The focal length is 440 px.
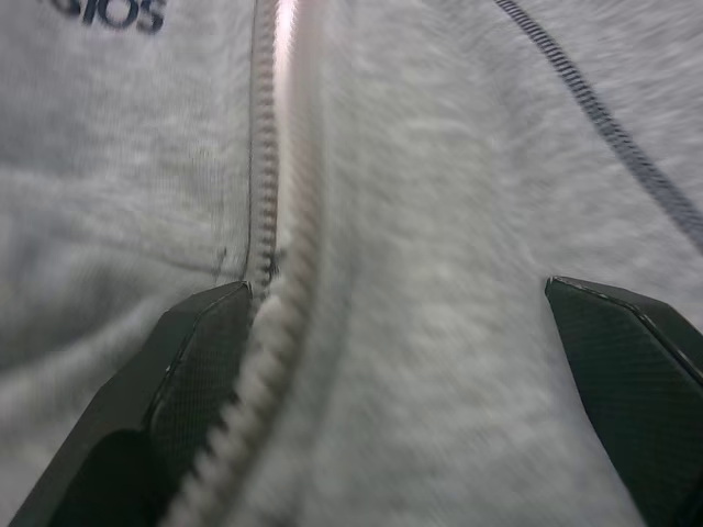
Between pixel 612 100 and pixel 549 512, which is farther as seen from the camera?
pixel 612 100

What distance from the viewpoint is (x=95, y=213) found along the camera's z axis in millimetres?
92

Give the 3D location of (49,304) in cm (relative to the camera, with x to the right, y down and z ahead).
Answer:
(-5.6, 0.7, 8.0)

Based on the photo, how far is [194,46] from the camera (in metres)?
0.121

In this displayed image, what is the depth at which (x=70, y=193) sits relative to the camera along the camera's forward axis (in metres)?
0.095

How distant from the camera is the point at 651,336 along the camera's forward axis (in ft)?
0.230

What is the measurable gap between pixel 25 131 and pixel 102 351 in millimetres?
59

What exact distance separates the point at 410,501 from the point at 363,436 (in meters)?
0.013

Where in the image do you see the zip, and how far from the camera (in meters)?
[270,221], 0.096 meters

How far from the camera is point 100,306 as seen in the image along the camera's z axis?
8.5 centimetres

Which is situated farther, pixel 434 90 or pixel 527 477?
pixel 434 90

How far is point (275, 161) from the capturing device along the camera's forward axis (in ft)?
0.325

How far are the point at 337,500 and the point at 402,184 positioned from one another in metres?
0.067

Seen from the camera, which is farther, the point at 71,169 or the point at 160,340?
the point at 71,169

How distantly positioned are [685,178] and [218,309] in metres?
0.109

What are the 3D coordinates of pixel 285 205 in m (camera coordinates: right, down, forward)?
(-0.014, -0.013, 0.094)

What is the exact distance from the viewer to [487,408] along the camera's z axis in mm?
79

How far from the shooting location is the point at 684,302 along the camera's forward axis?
0.091 meters
